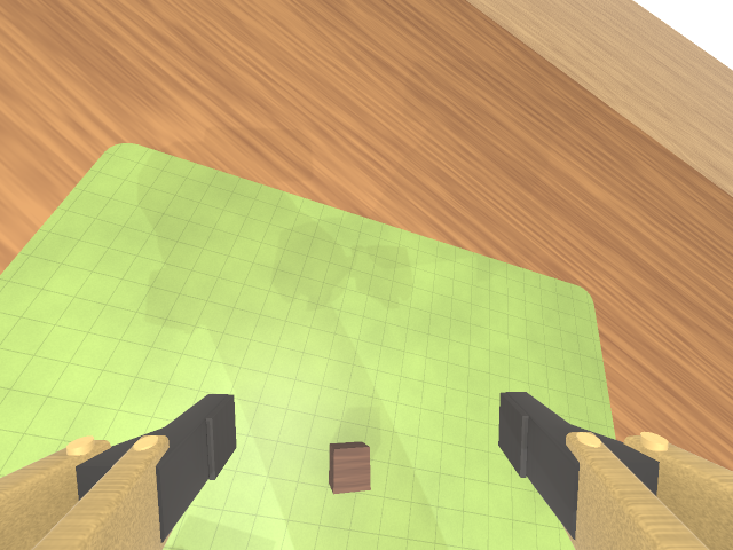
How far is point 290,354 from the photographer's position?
0.168 metres

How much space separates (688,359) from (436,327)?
0.239 meters

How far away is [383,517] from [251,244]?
0.175m

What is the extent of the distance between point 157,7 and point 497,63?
372 mm

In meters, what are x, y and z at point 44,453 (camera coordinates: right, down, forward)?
(-0.145, 0.080, 0.127)

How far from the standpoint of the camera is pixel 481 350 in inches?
7.85

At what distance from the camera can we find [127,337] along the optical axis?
0.151 meters

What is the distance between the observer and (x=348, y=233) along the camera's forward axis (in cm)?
20.9

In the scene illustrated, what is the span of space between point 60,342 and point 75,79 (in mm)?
193

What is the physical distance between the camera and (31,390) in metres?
0.134

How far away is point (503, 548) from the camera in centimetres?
15.6

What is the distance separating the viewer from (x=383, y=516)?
0.487ft

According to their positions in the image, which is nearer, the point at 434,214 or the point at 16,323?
the point at 16,323

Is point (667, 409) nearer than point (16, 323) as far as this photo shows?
No

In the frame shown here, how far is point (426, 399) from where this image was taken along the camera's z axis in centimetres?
17.7

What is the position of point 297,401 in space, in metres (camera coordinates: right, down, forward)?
(-0.039, 0.071, 0.159)

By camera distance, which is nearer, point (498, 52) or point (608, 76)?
point (498, 52)

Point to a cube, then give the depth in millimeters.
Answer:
(349, 468), 137 millimeters
